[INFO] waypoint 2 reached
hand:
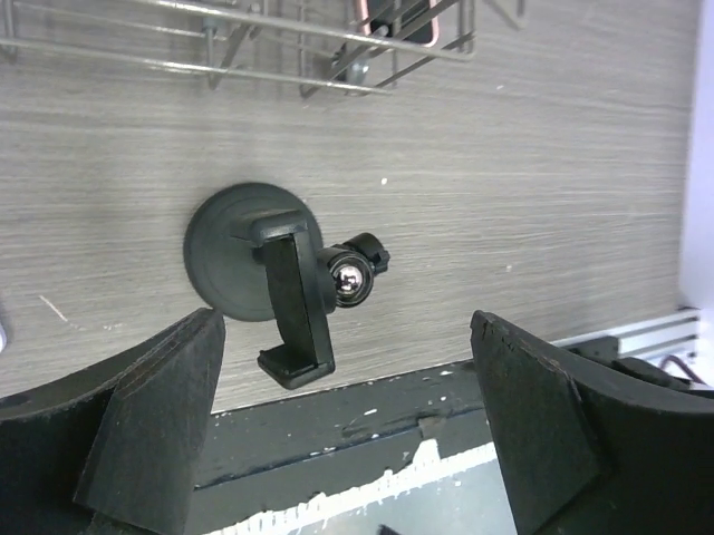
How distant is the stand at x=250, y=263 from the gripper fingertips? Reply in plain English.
About 0.208 meters.
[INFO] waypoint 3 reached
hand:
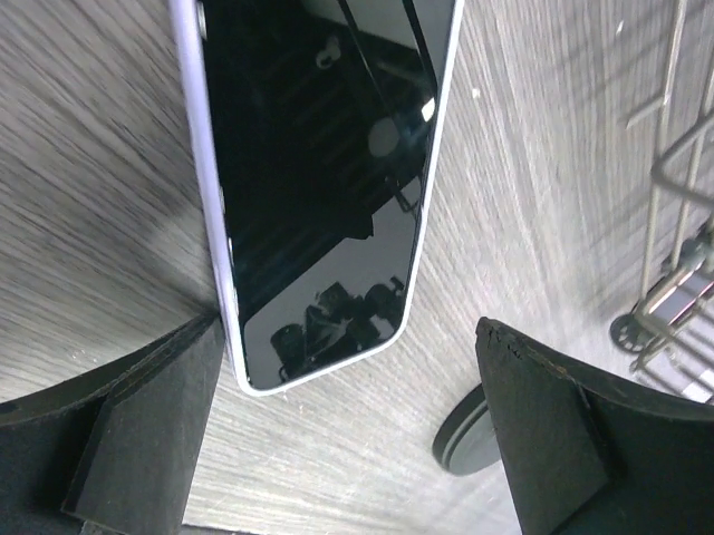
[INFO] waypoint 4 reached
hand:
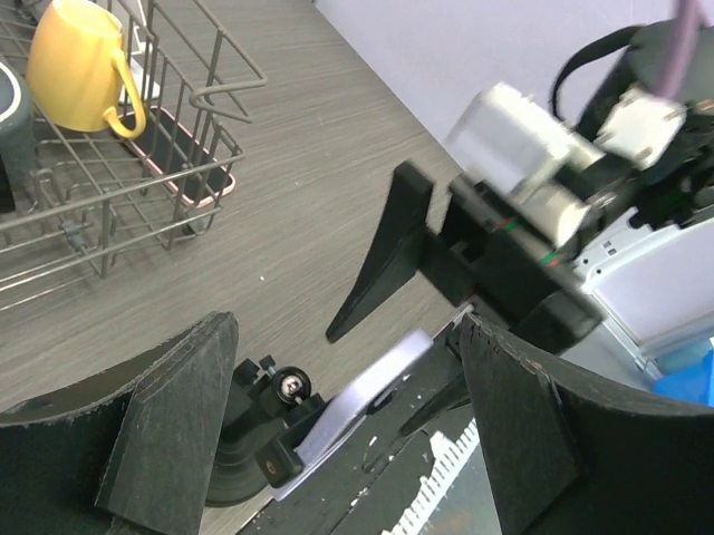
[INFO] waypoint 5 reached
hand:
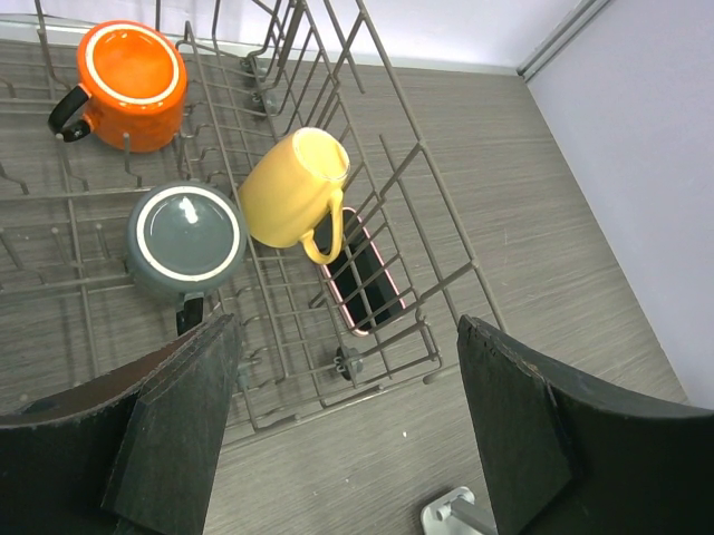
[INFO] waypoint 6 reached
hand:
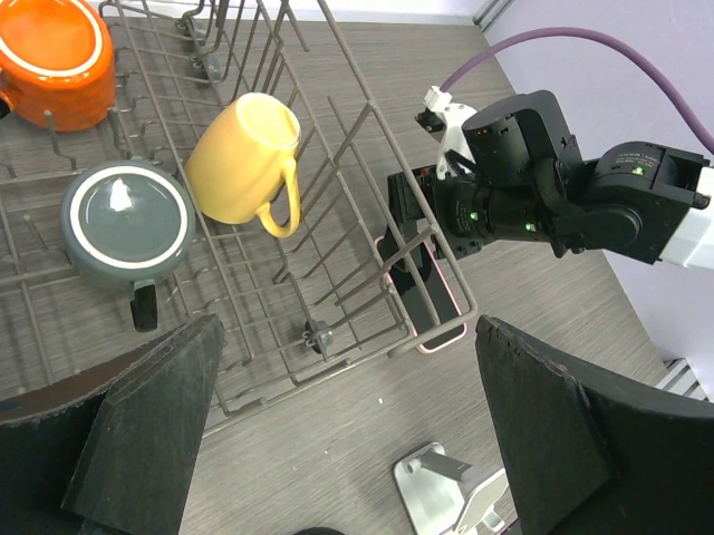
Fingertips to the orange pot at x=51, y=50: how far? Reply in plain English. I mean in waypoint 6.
Around 0.337 meters, I'd say.
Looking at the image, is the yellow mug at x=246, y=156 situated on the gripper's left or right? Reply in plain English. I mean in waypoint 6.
Should be left.
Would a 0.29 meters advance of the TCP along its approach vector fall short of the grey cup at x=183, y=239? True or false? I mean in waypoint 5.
False.
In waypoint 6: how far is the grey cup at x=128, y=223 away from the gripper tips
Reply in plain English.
Looks like 0.214 meters.
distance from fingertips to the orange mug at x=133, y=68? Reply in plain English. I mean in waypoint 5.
I estimate 0.339 meters.
